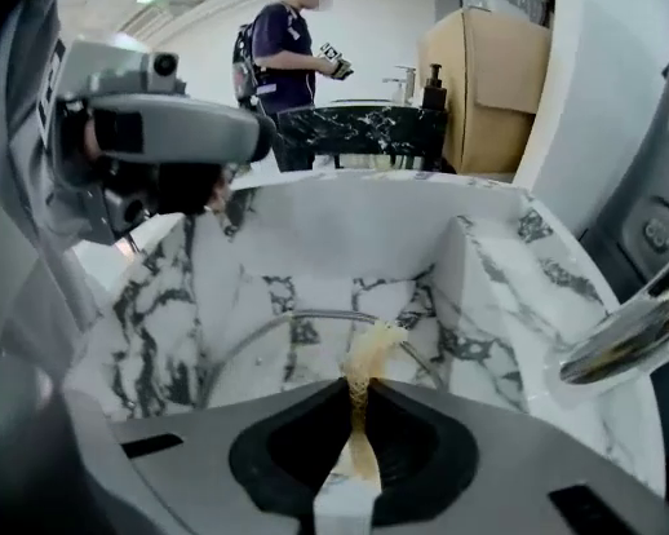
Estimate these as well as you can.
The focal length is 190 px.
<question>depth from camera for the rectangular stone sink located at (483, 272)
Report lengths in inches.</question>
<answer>5.9 in</answer>
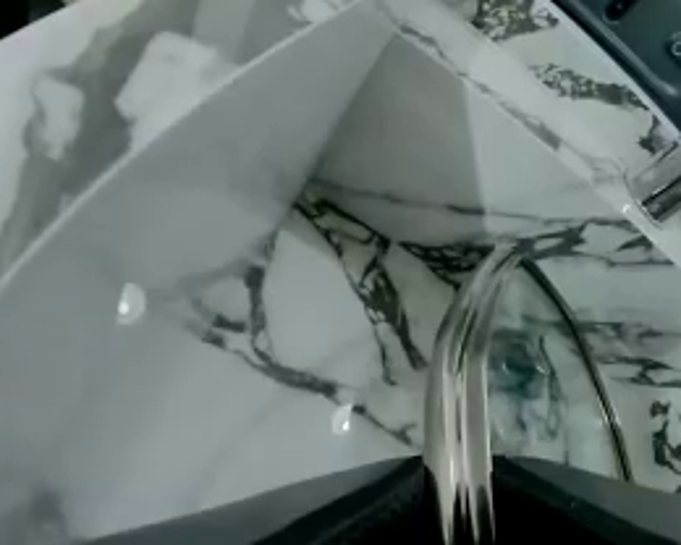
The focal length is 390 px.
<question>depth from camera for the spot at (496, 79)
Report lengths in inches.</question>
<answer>7.8 in</answer>
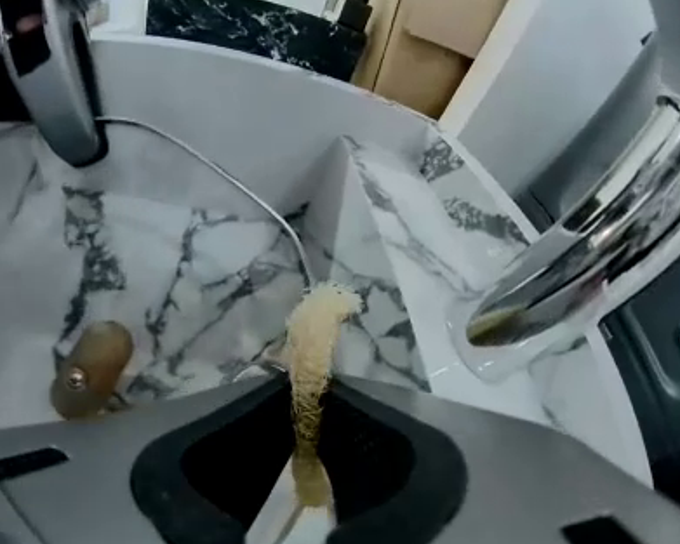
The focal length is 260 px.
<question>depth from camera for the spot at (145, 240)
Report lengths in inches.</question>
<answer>8.4 in</answer>
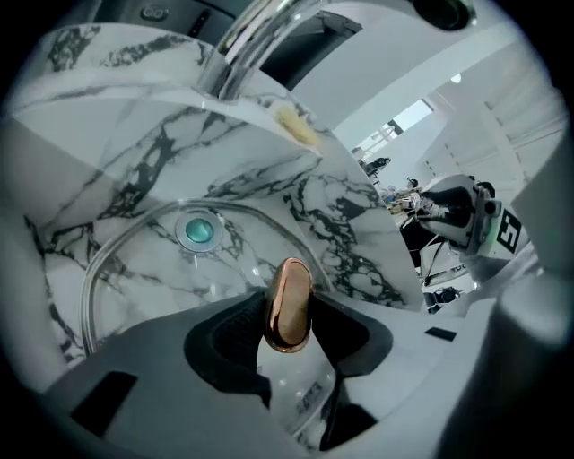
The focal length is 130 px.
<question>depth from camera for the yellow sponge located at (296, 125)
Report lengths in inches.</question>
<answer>7.0 in</answer>
